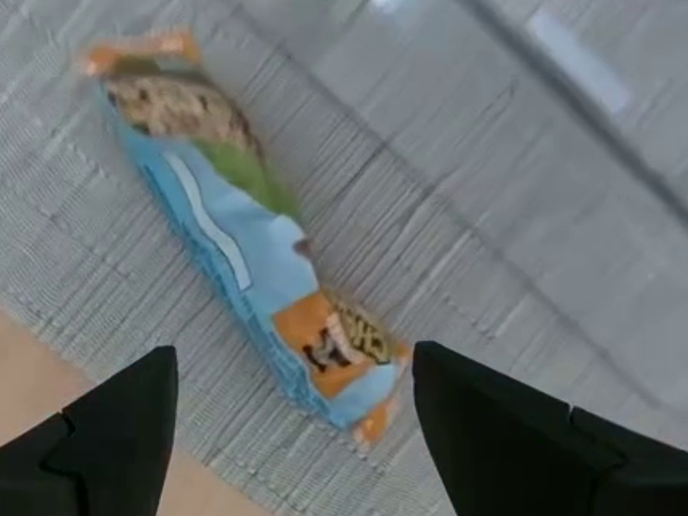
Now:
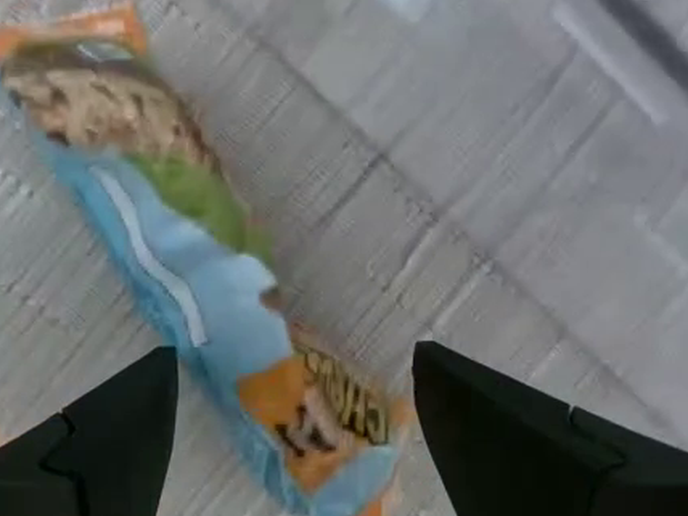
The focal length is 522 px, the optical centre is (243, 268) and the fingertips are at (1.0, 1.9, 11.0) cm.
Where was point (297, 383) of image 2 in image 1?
[322, 310]
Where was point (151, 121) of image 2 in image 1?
[213, 116]
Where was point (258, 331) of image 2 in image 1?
[291, 273]
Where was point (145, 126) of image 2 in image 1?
[208, 119]
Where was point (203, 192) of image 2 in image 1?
[250, 169]
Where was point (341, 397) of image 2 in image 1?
[354, 327]
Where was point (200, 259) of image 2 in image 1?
[246, 220]
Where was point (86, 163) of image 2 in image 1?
[160, 147]
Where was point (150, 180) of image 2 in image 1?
[210, 160]
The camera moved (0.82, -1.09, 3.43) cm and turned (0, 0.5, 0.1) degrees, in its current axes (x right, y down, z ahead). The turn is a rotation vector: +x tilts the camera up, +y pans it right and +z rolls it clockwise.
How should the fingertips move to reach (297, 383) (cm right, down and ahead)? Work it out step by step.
In image 1: (322, 310)
Lens distortion: small
With the camera's turn undone = (322, 310) rotated by (0, -0.5, -0.1) degrees = (317, 310)
Shift in y = 310 - 383 = -73 px
Pixels from centre = 310 - 268 = 42 px
Depth = (focal length · move down - pixels from centre · move ahead) / shift = (522 · (-1.09) - 42 · 3.43) / (-73) = (-568.98 - 144.06) / (-73) = -713.04 / (-73) = 9.8 cm
Right of the camera = (x - centre x) · depth / focal length = (297 - 243) · 9.8 / 522 = 1.0 cm
Down from the camera = (y - centre y) · depth / focal length = (383 - 268) · 9.8 / 522 = 2.2 cm
Offset = (right, down, depth) - fingertips = (1.0, 2.2, 9.8) - (1.0, 1.9, 11.0) = (0.0, 0.3, -1.2) cm
Between the fingers? yes
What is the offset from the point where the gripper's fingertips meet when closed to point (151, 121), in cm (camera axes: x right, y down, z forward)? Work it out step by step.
In image 1: (213, 116)
Lens distortion: small
With the camera's turn undone = (213, 116) rotated by (0, -0.5, -0.1) degrees = (208, 116)
Shift in x = 208 - 151 = 57 px
Pixels from centre = 208 - 243 = -35 px
Depth = (focal length · move right - pixels from centre · move ahead) / shift = (522 · 0.82 - (-35) · 3.43) / 57 = (428.04 - (-120.05)) / 57 = 548.09 / 57 = 9.6 cm
Right of the camera = (x - centre x) · depth / focal length = (151 - 243) · 9.6 / 522 = -1.7 cm
Down from the camera = (y - centre y) · depth / focal length = (121 - 268) · 9.6 / 522 = -2.7 cm
Offset = (right, down, depth) - fingertips = (-1.7, -2.7, 9.6) - (1.0, 1.9, 11.0) = (-2.7, -4.6, -1.4) cm
Between the fingers? no
